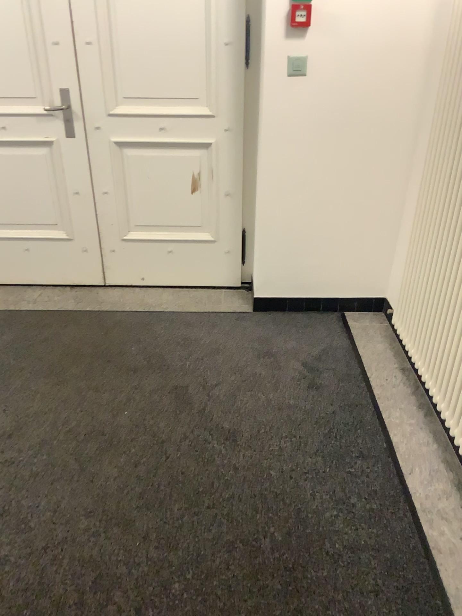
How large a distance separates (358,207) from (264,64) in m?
0.84

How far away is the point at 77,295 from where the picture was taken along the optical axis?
3117mm

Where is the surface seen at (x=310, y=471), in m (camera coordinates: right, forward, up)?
(0.30, 1.88, -0.63)

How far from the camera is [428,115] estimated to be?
205 centimetres

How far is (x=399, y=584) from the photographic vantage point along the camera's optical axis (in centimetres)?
150

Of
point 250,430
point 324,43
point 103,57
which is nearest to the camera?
point 250,430

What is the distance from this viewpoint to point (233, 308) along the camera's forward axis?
2986mm

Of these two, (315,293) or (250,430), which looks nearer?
(250,430)

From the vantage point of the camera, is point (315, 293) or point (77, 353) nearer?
point (77, 353)

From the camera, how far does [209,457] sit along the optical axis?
1946 millimetres

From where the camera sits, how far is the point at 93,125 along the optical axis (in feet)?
9.03

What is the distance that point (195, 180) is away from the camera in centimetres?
290

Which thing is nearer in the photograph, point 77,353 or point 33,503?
point 33,503

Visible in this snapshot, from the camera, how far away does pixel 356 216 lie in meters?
2.69

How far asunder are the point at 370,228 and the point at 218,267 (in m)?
0.93

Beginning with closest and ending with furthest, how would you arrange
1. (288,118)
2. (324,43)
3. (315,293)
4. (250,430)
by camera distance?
(250,430) → (324,43) → (288,118) → (315,293)

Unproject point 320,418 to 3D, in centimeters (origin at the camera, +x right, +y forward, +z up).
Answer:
(38, 214, -49)

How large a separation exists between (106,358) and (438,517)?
1.61 metres

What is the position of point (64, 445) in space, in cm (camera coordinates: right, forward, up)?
(-64, 200, -56)

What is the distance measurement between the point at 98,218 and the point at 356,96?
1.57 meters

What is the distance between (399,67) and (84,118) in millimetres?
1609

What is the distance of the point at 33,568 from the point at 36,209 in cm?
205

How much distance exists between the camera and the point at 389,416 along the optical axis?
7.05ft
